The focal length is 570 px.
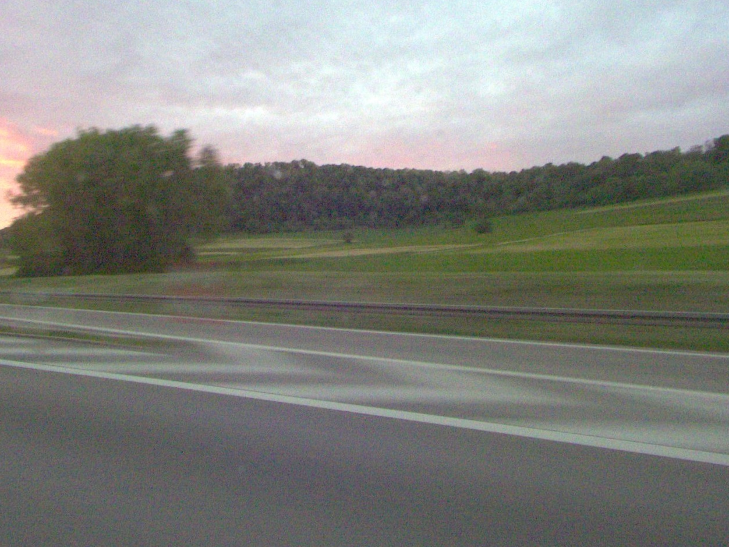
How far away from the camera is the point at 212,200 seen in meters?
71.2

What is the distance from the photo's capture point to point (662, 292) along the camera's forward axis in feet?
57.4

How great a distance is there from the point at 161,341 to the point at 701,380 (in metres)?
10.3

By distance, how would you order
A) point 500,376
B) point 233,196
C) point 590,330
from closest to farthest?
point 500,376
point 590,330
point 233,196

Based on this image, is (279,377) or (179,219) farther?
(179,219)

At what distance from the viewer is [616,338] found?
53.2 ft

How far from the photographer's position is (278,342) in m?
13.1

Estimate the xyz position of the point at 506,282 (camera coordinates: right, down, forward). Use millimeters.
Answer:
(5032, 305, 20891)

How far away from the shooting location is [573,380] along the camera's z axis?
27.7 feet

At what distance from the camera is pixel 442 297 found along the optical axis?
69.6 ft

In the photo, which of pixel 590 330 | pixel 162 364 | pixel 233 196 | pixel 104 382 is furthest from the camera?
pixel 233 196

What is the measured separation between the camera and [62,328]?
1627 cm

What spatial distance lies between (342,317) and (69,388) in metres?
14.8

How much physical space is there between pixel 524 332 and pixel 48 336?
13164 mm

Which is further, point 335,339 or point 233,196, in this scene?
point 233,196

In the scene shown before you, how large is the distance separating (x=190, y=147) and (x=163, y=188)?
6.21 metres

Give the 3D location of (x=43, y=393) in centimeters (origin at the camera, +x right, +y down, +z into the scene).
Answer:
(-403, 145, 694)

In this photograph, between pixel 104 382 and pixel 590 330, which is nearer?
pixel 104 382

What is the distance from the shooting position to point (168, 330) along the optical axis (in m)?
16.1

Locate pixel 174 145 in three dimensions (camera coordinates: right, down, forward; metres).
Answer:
(-23.88, -15.51, 70.15)

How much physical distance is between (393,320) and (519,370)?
797 cm

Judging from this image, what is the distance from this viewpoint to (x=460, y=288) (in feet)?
71.1

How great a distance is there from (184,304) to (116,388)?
372 cm
